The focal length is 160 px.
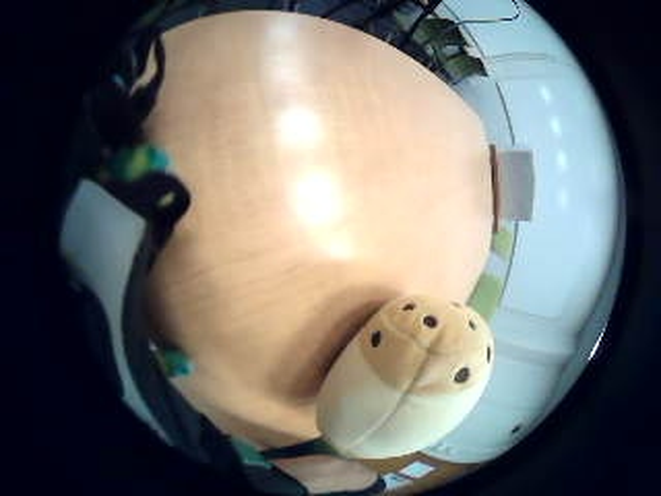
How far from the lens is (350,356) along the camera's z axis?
0.065 meters
